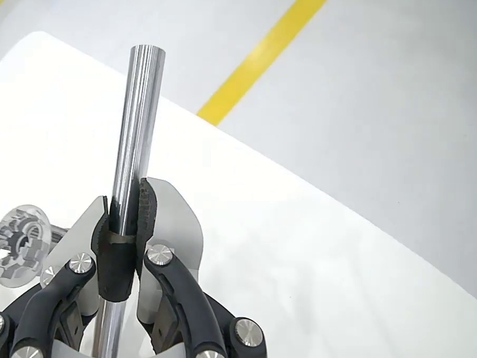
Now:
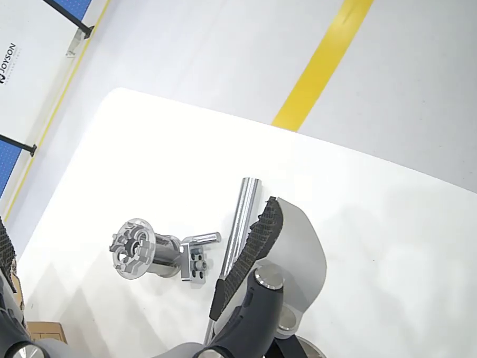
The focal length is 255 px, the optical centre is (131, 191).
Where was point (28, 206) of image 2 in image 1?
out of view
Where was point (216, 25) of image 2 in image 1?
[165, 7]
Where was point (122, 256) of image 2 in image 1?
[2, 253]
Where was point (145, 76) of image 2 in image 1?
[79, 36]
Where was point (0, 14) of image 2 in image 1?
out of view
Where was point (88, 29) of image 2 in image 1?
out of view
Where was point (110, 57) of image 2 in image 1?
[43, 3]
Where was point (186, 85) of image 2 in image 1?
[122, 60]
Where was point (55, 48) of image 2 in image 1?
out of view
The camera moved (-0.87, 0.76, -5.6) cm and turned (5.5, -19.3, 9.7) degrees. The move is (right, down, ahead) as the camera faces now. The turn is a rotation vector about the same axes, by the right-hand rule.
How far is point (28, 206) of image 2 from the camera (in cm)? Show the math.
In image 1: out of view, so can't triangulate
Depth ≈ 248.9 cm
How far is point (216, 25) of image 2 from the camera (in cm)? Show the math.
In image 1: (165, 7)
Lens distortion: too large to triangulate
Depth ≈ 122.3 cm
